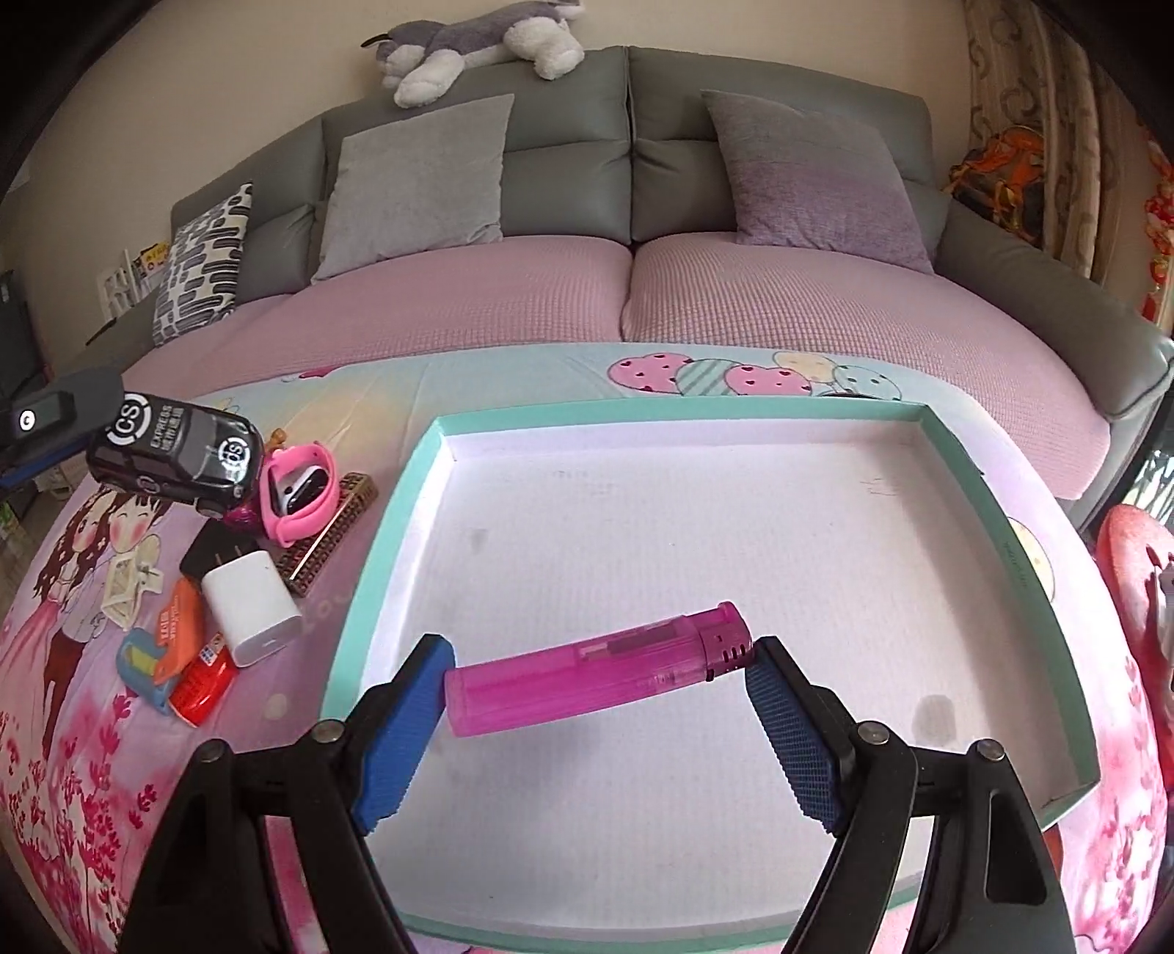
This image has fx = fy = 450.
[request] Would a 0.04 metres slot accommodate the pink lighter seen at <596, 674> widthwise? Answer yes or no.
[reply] yes
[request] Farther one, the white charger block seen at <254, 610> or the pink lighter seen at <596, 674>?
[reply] the white charger block
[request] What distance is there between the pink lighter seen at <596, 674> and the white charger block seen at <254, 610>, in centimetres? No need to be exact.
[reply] approx. 17 centimetres
